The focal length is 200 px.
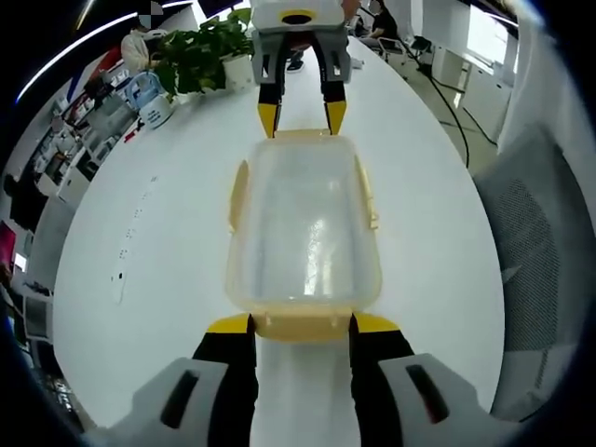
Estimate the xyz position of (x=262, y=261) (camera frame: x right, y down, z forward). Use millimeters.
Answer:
(-42, 39, 199)

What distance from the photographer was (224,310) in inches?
7.42

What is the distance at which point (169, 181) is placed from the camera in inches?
12.07

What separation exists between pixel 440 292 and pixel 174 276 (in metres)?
0.324

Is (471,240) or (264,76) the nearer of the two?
(264,76)

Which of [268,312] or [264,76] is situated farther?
[264,76]

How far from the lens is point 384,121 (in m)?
0.316

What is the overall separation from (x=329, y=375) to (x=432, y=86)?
142.05 inches

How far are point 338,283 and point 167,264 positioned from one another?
0.741ft

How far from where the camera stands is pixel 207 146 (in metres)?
0.337

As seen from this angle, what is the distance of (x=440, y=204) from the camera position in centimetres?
22.1

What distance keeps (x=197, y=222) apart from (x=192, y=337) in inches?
6.10

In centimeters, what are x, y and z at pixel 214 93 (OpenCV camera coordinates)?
(-28.1, -41.6, 48.6)

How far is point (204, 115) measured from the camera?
423 mm

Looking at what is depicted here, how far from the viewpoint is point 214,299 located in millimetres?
196

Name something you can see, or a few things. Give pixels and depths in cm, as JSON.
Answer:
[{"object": "white table", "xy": [168, 270], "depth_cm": 21.8}]

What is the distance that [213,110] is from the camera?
0.425 metres
